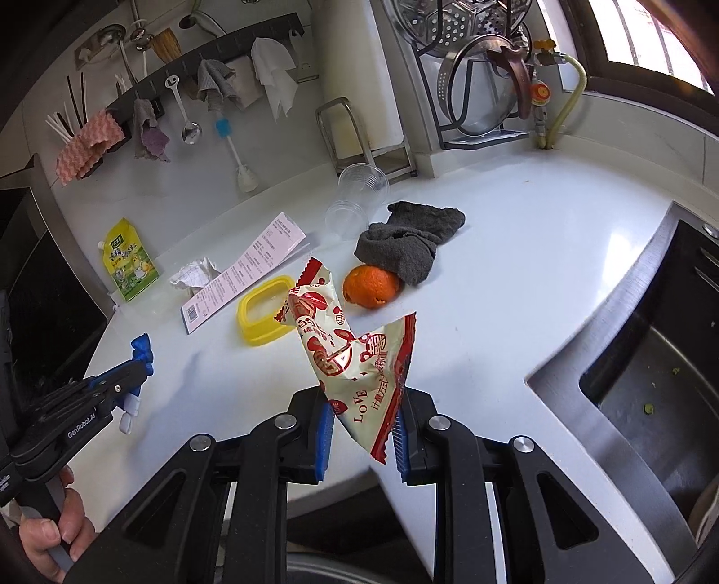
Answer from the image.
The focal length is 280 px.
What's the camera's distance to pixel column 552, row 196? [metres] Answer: Seen from the camera, pixel column 552, row 196 lies at a depth of 0.267 m.
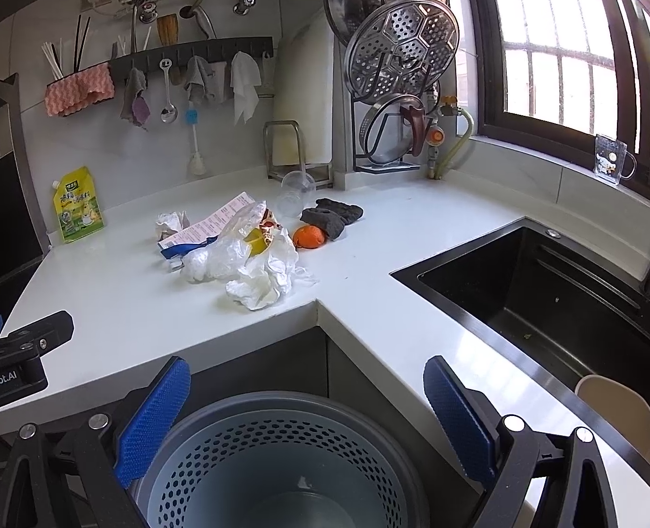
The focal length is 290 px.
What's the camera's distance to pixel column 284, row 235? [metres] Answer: Seen from the camera, pixel column 284, row 235 lies at a depth of 0.341 m.
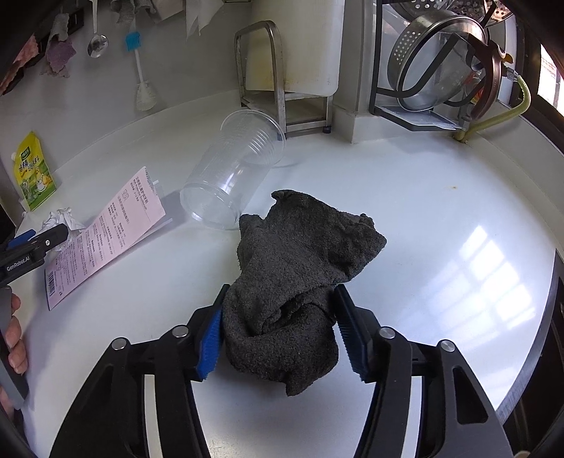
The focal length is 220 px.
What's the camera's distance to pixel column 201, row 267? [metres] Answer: Seen from the camera, pixel column 201, row 267 lies at a depth of 0.149 m.
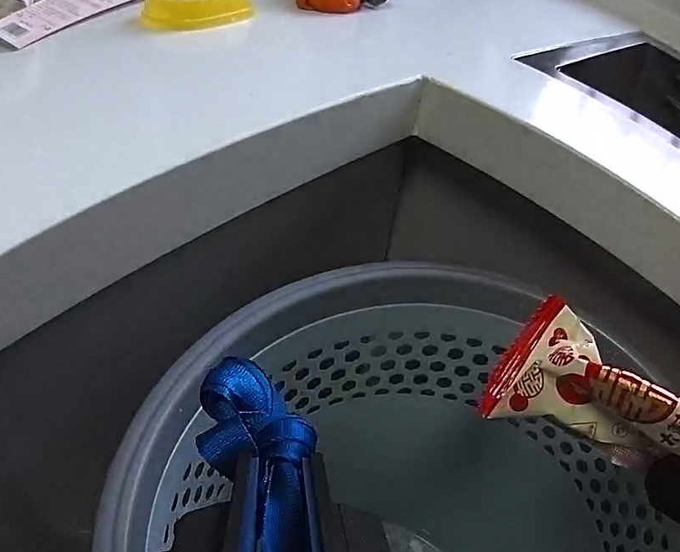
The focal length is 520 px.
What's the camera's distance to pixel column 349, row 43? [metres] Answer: Seen from the camera, pixel column 349, row 43 lies at a depth of 0.286 m.
